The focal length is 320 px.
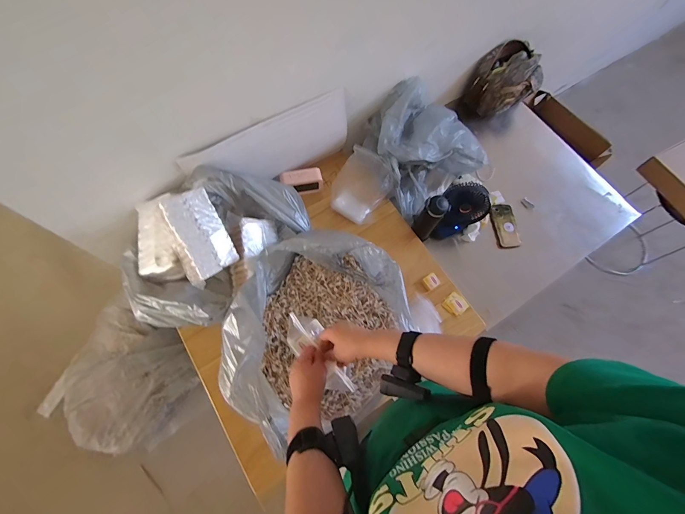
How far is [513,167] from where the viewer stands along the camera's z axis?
4.787ft

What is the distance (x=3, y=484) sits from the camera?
1.245 m

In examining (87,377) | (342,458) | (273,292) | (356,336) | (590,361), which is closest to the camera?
(590,361)

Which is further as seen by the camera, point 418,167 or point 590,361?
point 418,167

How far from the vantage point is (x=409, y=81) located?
111.1 cm

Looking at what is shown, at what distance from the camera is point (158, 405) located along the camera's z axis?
1261mm

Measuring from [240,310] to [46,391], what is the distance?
1238mm

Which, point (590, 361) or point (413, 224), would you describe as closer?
point (590, 361)

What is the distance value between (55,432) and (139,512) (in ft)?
1.562

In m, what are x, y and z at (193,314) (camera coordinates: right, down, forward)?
(-0.368, 0.142, 0.796)

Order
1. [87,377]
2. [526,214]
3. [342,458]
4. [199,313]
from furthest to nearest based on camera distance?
[526,214]
[87,377]
[199,313]
[342,458]

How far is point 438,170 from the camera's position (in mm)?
1271

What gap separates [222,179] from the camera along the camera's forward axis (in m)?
0.854

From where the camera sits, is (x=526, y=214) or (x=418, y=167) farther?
(x=526, y=214)

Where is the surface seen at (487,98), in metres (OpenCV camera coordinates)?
(0.610, -0.667, 1.365)

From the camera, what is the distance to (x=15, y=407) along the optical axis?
1302 millimetres

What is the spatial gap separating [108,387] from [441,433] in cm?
134.9

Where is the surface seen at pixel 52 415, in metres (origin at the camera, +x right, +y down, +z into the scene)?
(-1.172, 0.638, 1.306)

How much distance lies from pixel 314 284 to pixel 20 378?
54.29 inches

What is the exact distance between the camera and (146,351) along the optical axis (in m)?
1.252

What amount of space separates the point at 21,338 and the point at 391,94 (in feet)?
5.915

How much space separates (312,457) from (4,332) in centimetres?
166.9

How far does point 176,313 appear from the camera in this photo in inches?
31.90
